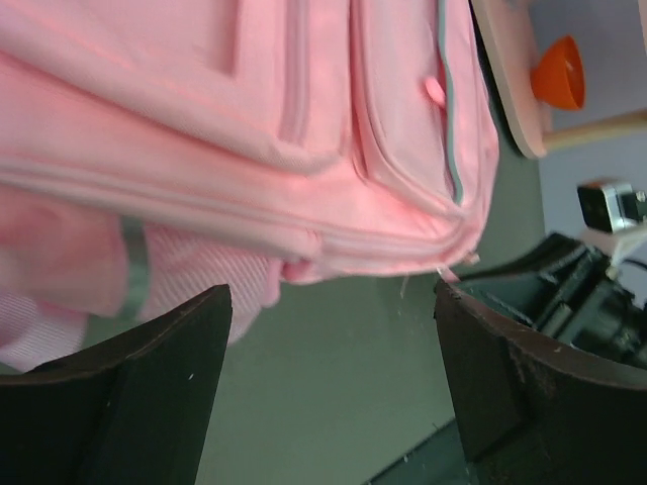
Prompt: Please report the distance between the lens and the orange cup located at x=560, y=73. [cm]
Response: About 58.4 cm.

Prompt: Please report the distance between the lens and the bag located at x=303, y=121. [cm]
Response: About 16.6 cm.

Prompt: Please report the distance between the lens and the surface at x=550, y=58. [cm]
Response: About 59.3 cm.

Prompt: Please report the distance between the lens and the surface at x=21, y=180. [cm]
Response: About 11.5 cm.

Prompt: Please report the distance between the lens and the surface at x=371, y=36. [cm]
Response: About 20.2 cm.

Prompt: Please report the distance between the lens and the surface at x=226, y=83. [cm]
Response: About 14.3 cm.

